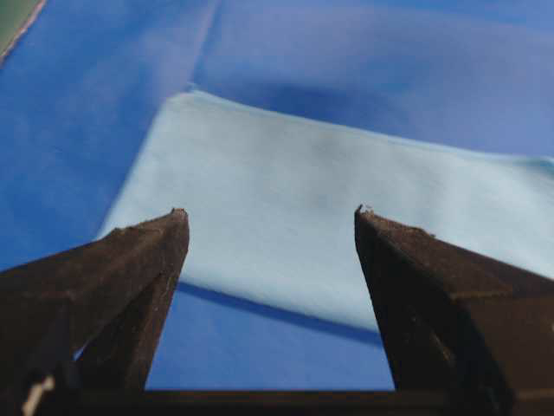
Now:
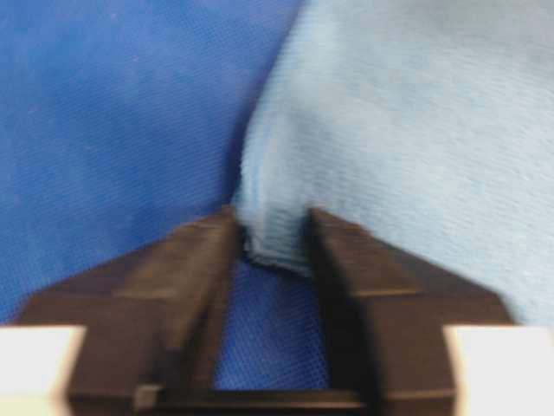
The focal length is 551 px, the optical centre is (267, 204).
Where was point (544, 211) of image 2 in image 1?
[218, 249]
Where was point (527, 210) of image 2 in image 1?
[211, 249]
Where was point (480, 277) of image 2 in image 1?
[191, 277]
